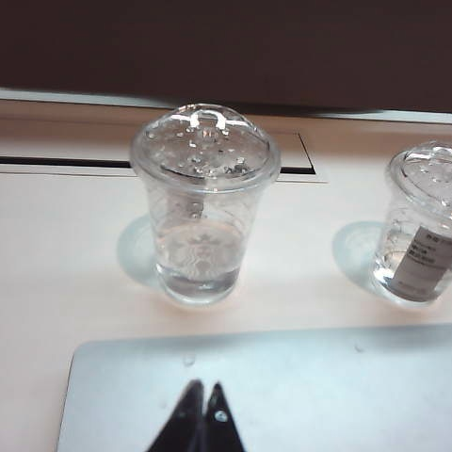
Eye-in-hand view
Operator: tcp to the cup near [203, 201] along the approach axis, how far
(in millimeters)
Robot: 165 mm
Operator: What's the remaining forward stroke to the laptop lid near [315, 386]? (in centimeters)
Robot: 12.2 cm
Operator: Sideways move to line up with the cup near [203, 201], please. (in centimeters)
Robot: left 1.9 cm
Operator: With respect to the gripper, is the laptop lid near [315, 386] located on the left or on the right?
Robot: right
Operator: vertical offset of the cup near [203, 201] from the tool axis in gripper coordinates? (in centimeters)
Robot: down 3.1 cm
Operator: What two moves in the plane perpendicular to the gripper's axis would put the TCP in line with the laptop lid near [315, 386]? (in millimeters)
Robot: right 51 mm, then down 138 mm
